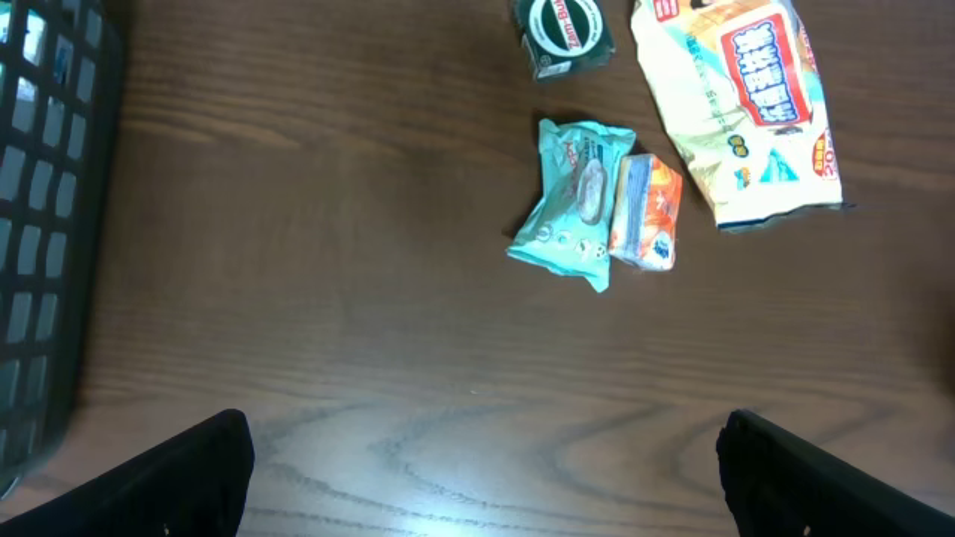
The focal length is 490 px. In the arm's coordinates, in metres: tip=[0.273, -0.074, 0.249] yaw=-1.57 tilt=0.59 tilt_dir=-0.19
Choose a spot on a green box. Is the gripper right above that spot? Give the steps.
Green box: at (564, 30)
Spot straight below the gripper: (432, 359)
Error right in the picture ≈ 0.089 m
Error up in the picture ≈ 0.243 m
Picture right, in the arm's axes = (cos(yaw), sin(yaw)) = (cos(-1.57), sin(-1.57)) = (0.001, -1.000)
Picture up, in the arm's axes = (-sin(yaw), cos(yaw)) = (1.000, 0.001)
Move = error right * picture right + error up * picture up = 0.089 * (0.001, -1.000) + 0.243 * (1.000, 0.001) = (0.243, -0.089) m
Target = tip + move = (0.273, -0.074) + (0.243, -0.089) = (0.516, -0.163) m
Distance to move = sqrt(0.243^2 + (-0.089)^2) = 0.259 m
Lined up (within 0.02 m)? 0.259 >= 0.02, so no
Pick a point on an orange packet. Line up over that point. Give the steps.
Orange packet: at (651, 184)
Spot straight below the gripper: (432, 359)
Error right in the picture ≈ 0.143 m
Error up in the picture ≈ 0.122 m
Picture right, in the arm's axes = (cos(yaw), sin(yaw)) = (cos(-1.57), sin(-1.57)) = (0.001, -1.000)
Picture up, in the arm's axes = (-sin(yaw), cos(yaw)) = (1.000, 0.001)
Move = error right * picture right + error up * picture up = 0.143 * (0.001, -1.000) + 0.122 * (1.000, 0.001) = (0.122, -0.143) m
Target = tip + move = (0.273, -0.074) + (0.122, -0.143) = (0.395, -0.217) m
Distance to move = sqrt(0.122^2 + (-0.143)^2) = 0.188 m
Lined up to begin with (within 0.02 m)? 0.188 >= 0.02, so no
